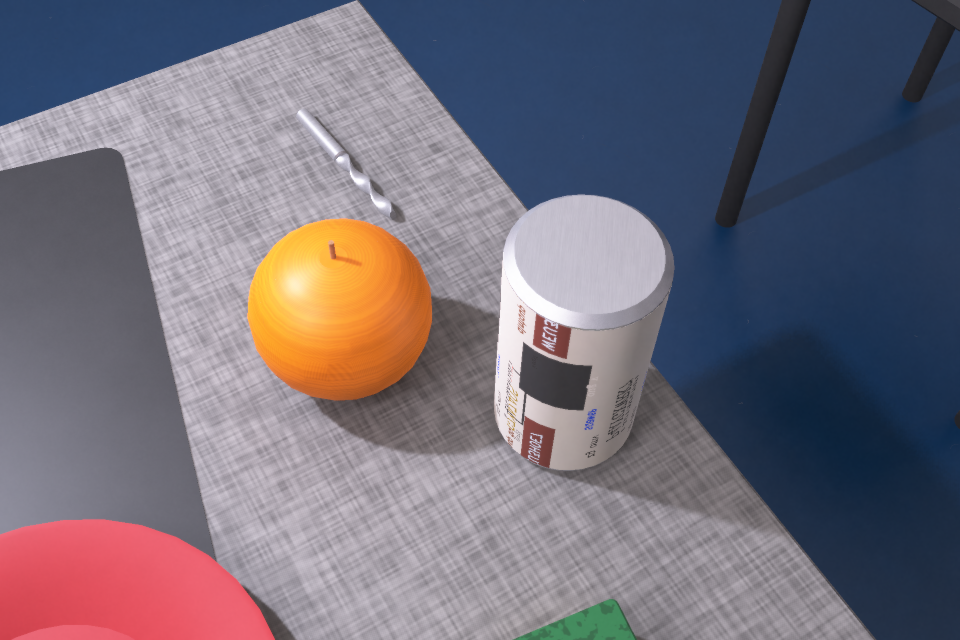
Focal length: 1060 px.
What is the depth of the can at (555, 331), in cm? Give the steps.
Real span ~ 6.2 cm
Opposite edges: (499, 328), (656, 337)
Apparent span = sqrt((656 - 499)**2 + (337 - 328)**2) = 157 px
Depth = focal length * real span / apparent span = 1060 * 6.2 / 157 = 41.9 cm
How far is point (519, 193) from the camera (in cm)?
139.7
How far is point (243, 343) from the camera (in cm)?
52.6
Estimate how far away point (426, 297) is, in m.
0.479
